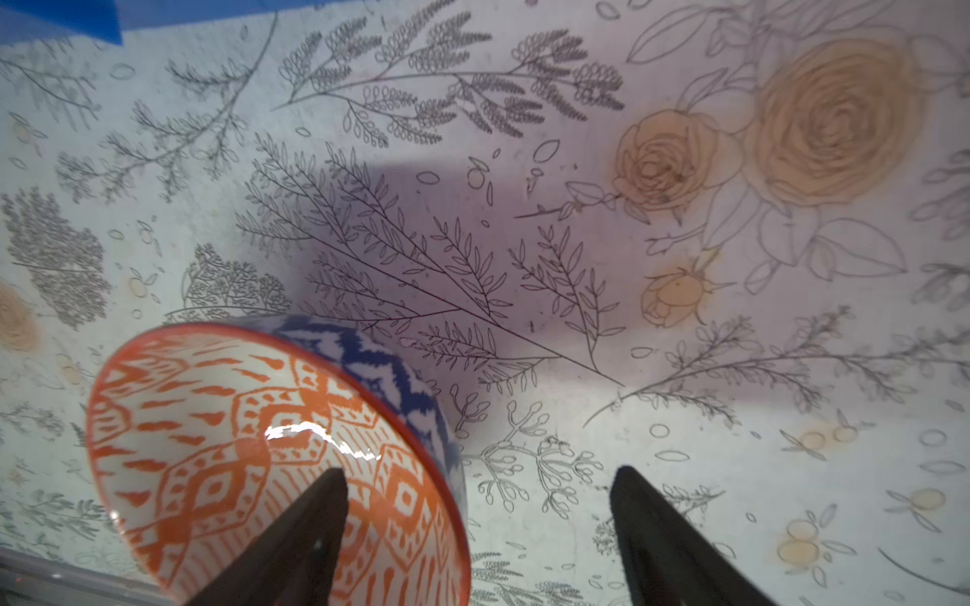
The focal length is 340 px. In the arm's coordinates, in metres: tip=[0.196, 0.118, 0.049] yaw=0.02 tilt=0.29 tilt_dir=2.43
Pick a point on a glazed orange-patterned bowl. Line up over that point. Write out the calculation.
Glazed orange-patterned bowl: at (227, 411)
Spot straight below the gripper: (475, 490)
Error right in the picture ≈ -0.099 m
Error up in the picture ≈ 0.000 m
Picture right, in the arm's axes = (cos(yaw), sin(yaw)) = (cos(0.02), sin(0.02)) = (1.000, 0.020)
Picture up, in the arm's axes = (-sin(yaw), cos(yaw)) = (-0.020, 1.000)
Move = error right × picture right + error up × picture up = -0.099 × (1.000, 0.020) + 0.000 × (-0.020, 1.000) = (-0.099, -0.002) m
Goal = tip + move = (0.196, 0.118) + (-0.099, -0.002) = (0.097, 0.116) m
Distance to move = √((-0.099)² + (-0.002)²) = 0.099 m
Lined up already (within 0.02 m)? 0.099 ≥ 0.02, so no
